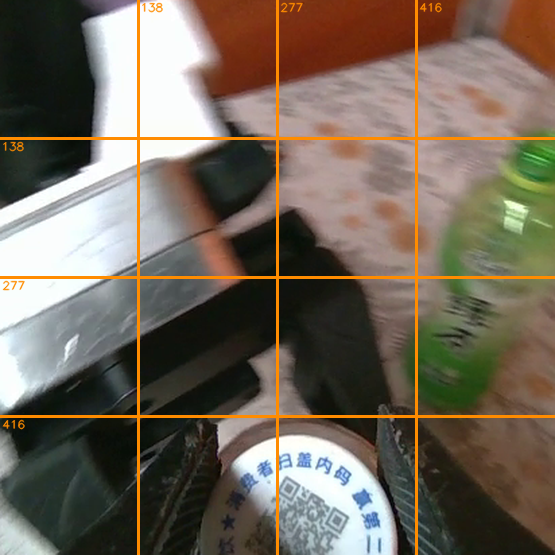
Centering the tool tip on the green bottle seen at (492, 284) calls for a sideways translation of 0.105 m right.
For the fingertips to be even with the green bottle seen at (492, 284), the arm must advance 0.167 m.
